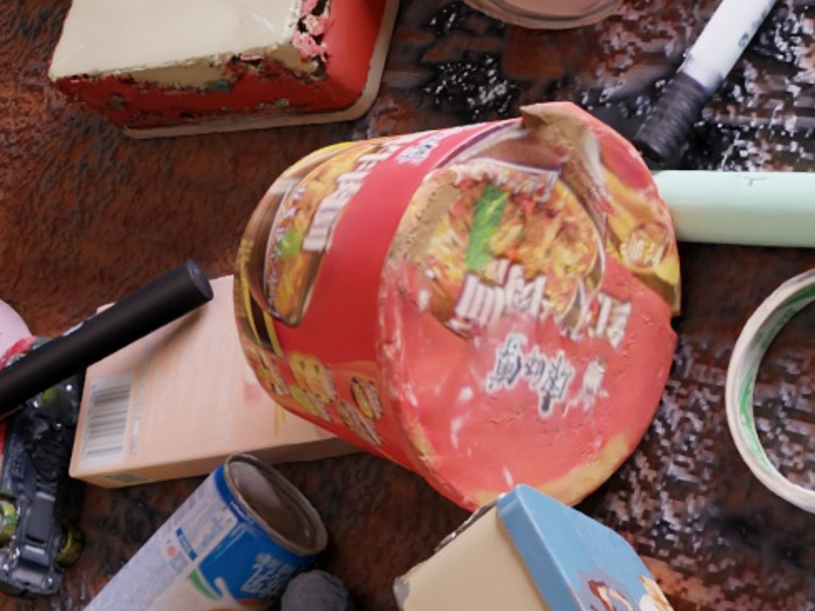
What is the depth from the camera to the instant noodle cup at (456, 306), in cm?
54.3
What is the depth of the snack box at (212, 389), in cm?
66.2
